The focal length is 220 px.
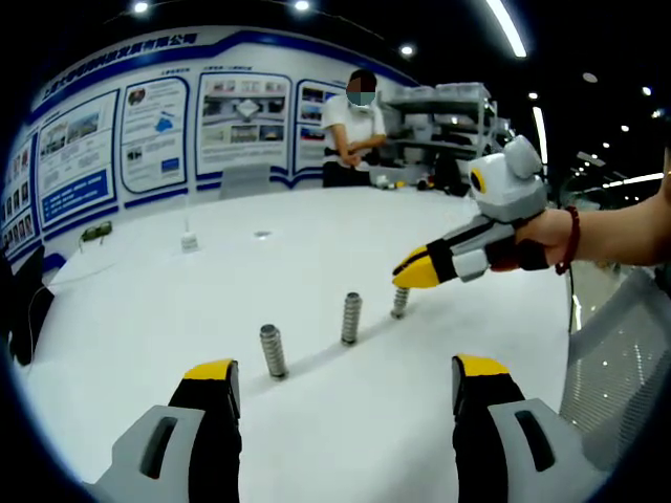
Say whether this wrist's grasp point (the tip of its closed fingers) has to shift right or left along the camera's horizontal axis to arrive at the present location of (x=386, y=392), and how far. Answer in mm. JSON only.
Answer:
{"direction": "right", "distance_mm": 35}

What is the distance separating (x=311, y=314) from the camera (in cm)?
25.2

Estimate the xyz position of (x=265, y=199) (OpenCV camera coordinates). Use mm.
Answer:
(-324, -247, 896)

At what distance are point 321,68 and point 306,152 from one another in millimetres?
1072

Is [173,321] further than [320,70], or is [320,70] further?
[320,70]

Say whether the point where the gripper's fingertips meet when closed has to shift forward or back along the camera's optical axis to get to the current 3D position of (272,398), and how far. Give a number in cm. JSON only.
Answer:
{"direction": "forward", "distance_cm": 3.3}

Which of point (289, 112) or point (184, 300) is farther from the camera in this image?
point (289, 112)

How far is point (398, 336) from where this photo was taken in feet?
0.733

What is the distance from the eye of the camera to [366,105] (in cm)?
132.9

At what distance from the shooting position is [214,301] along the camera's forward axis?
258mm

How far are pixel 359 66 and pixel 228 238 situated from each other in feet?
9.616

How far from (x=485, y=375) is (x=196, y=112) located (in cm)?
230.8

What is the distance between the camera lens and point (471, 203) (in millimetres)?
1193

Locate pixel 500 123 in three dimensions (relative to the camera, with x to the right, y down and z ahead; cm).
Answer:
(248.1, -208.5, 231.5)

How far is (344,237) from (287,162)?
6.573ft

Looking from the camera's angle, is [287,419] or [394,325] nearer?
[287,419]

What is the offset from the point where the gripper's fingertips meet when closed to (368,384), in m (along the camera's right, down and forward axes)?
(0.020, 0.051, 0.053)

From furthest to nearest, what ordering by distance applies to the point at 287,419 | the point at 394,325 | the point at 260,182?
1. the point at 260,182
2. the point at 394,325
3. the point at 287,419

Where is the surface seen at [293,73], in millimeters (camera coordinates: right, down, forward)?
(-506, -1926, 1708)

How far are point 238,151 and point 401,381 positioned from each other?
7.303ft

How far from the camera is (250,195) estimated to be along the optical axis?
1.588m

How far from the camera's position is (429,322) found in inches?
9.60

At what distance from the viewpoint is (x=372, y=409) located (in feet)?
0.477

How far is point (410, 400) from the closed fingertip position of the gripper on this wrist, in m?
0.089

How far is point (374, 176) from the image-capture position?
1493 mm

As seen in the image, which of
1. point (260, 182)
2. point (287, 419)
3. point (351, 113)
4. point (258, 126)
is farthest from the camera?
point (258, 126)

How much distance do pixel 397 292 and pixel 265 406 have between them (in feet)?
0.598
